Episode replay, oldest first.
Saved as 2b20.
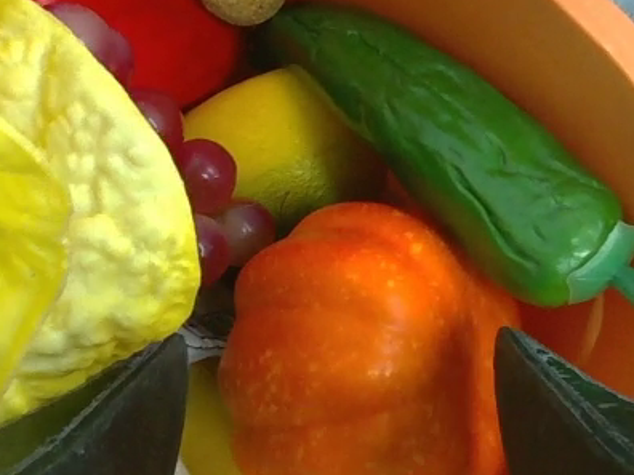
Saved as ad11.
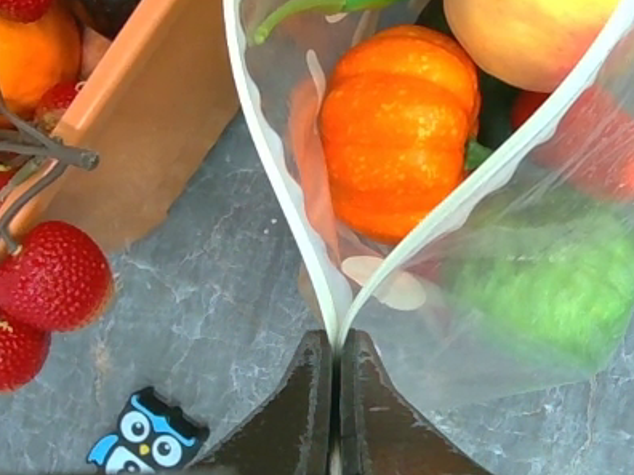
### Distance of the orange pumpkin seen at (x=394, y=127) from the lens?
23.6 centimeters

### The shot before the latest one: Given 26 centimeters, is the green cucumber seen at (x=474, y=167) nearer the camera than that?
yes

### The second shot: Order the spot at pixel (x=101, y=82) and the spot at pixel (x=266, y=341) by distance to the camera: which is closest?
the spot at pixel (x=101, y=82)

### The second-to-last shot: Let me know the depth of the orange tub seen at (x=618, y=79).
12.7 centimeters

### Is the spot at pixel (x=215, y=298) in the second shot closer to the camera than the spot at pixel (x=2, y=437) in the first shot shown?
no

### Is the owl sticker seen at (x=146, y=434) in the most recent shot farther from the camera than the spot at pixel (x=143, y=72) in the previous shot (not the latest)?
yes

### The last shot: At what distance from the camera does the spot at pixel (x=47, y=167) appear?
23.3 centimeters

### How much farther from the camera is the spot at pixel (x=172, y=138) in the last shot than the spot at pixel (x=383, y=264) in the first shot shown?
17.9 centimeters

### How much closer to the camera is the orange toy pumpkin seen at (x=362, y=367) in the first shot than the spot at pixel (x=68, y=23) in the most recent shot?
14.9 centimeters

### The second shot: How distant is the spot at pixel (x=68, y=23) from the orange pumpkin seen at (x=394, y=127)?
14.5 centimeters

